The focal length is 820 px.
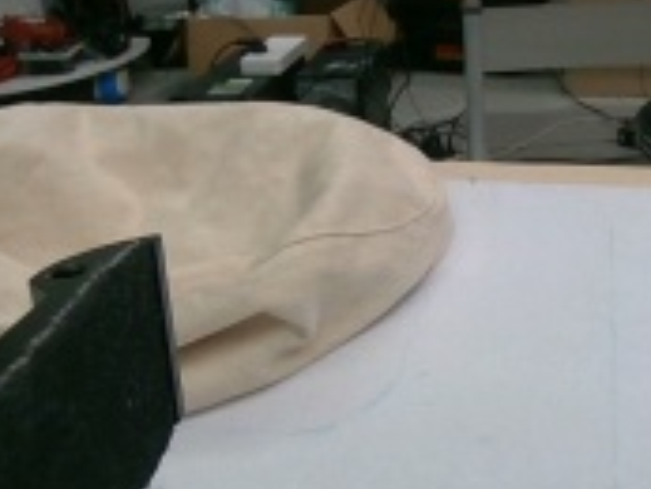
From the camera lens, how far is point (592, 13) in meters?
1.823

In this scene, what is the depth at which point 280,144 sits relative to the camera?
0.364 meters

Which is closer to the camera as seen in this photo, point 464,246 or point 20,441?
point 20,441

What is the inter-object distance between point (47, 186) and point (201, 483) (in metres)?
0.166

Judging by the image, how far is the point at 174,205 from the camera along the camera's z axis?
1.202ft

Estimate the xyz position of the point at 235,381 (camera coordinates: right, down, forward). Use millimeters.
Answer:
(-28, 44, 273)

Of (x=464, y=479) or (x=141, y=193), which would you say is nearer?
(x=464, y=479)

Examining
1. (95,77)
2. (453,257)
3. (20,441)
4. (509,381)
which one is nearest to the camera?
(20,441)

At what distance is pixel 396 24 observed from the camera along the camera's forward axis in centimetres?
295.4

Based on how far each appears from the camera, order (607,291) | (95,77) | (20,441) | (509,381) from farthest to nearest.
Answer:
(95,77)
(607,291)
(509,381)
(20,441)

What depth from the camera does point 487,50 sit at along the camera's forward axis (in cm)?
188.1

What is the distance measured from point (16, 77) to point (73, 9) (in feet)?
1.652

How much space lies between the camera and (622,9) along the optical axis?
181.5 cm

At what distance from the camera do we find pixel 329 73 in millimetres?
1824

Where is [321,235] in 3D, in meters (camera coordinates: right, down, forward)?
(0.000, -0.003, 0.283)

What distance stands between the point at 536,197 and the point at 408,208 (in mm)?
97

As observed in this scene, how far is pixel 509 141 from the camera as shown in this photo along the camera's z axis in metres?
2.325

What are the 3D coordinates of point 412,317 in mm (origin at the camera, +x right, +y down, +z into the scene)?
(33, 28, 306)

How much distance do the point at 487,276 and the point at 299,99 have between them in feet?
5.089

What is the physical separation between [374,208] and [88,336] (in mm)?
232

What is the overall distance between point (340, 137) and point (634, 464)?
0.184 metres

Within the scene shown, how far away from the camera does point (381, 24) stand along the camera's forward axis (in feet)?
9.376

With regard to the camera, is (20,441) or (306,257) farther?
(306,257)
